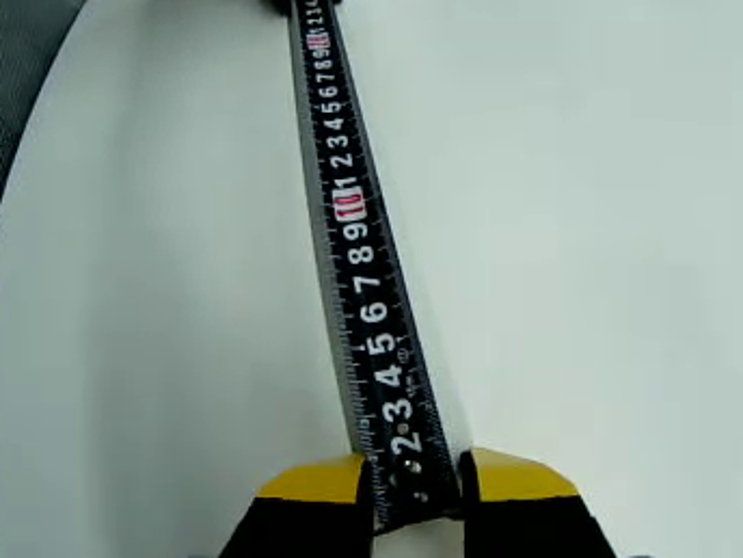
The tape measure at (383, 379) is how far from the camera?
126 mm
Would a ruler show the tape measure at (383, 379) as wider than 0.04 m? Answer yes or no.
no
